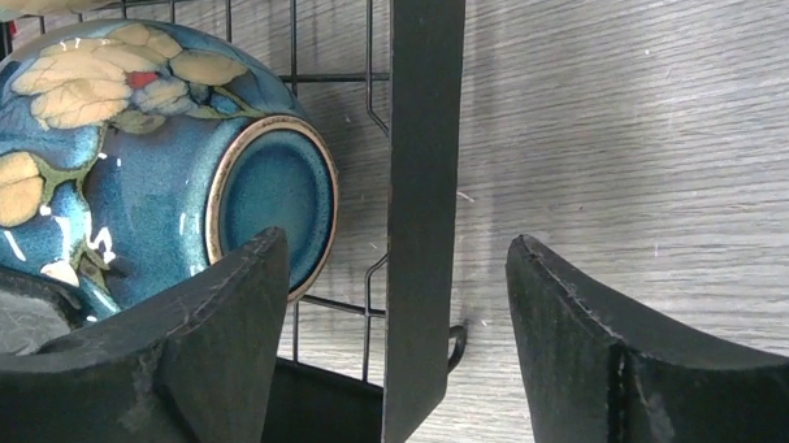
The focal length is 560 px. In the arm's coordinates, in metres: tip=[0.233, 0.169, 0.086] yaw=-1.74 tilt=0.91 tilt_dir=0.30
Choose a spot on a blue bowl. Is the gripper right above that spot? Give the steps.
Blue bowl: at (137, 148)
Where the gripper would land: (499, 209)
Error right in the image ≈ -0.056 m
Error up in the image ≈ 0.027 m
Image right, in the arm's axes = (cos(yaw), sin(yaw)) = (cos(-1.74), sin(-1.74)) = (-0.168, -0.986)
Image up, in the arm's axes = (-sin(yaw), cos(yaw)) = (0.986, -0.168)
Move = error right × image right + error up × image up = -0.056 × (-0.168, -0.986) + 0.027 × (0.986, -0.168) = (0.036, 0.051) m
Goal = tip + move = (0.233, 0.169) + (0.036, 0.051) = (0.269, 0.220) m
Length of the move = √(0.036² + 0.051²) = 0.062 m
Lined up (within 0.02 m)? 0.062 ≥ 0.02, so no
